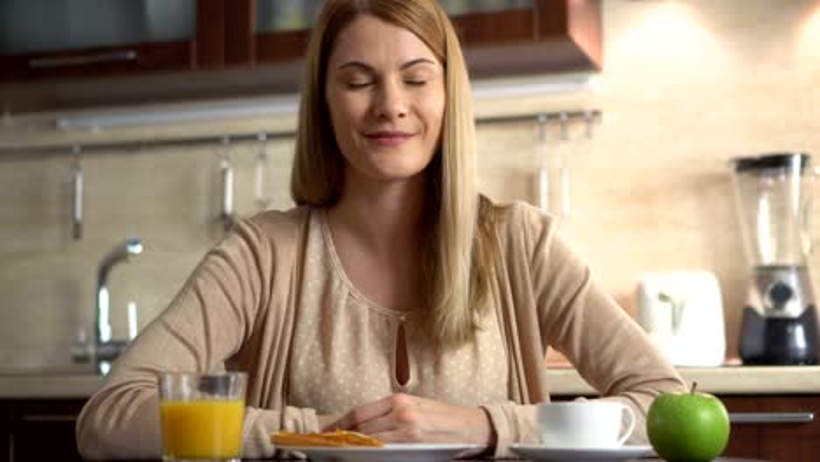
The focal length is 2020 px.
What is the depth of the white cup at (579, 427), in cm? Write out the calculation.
Opposite edges: (537, 423), (634, 424)
Actual span ≈ 10.0 cm
Span in the image = √((634 - 537)² + (424 - 423)²) = 97 px
Distance from the camera = focal length × actual span / span in the image = 2020 × 10.0 / 97 = 208.2 cm
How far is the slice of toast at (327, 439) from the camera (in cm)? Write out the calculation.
Opposite edges: (271, 440), (380, 440)
Actual span ≈ 11.0 cm
Span in the image = 380 - 271 = 109 px
Distance from the camera = focal length × actual span / span in the image = 2020 × 11.0 / 109 = 203.9 cm
